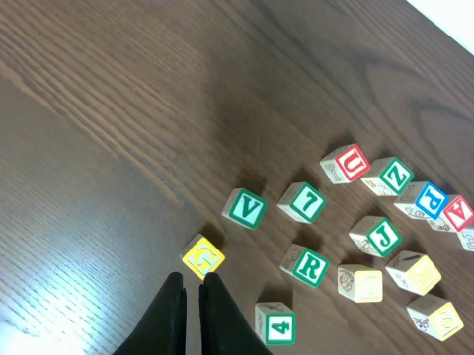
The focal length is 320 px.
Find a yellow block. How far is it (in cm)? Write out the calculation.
Pixel: (203, 257)
Opposite edges: (191, 247), (215, 269)
Span in the image = √((215 − 191)² + (269 − 247)²) = 33 px
True span ≈ 3.0 cm
Distance = focal length × true span / span in the image = 320 × 3.0 / 33 = 29.1 cm
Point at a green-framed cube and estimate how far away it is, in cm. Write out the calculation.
Pixel: (245, 206)
Opposite edges: (237, 223), (252, 193)
Span in the image = √((252 − 237)² + (223 − 193)²) = 34 px
True span ≈ 3.2 cm
Distance = focal length × true span / span in the image = 320 × 3.2 / 34 = 30.1 cm
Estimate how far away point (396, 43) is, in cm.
36.6
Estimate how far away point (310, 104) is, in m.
0.349
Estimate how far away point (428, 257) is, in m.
0.355
